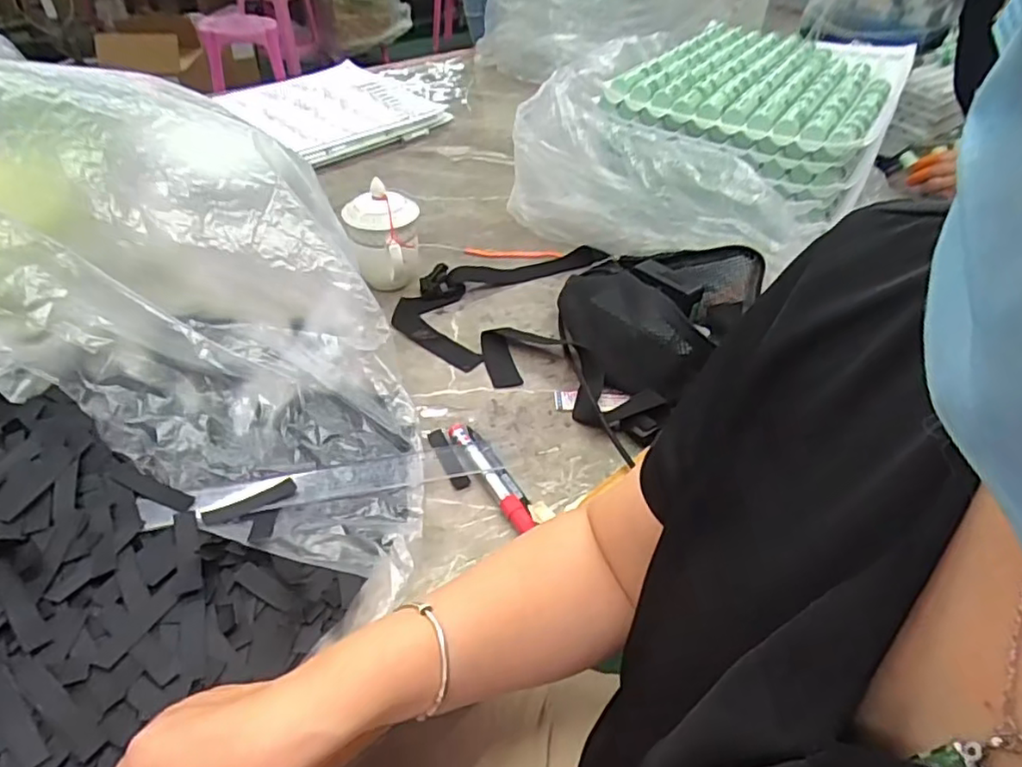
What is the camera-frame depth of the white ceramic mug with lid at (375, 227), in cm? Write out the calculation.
Edges: (377, 176), (377, 291)
Actual size across the line of sight ≈ 13.5 cm
Size in pixels = 291 - 176 = 115 px
Focal length ≈ 630 px
Distance from the camera = focal length * actual size / size in pixels = 630 * 13.5 / 115 = 74.0 cm
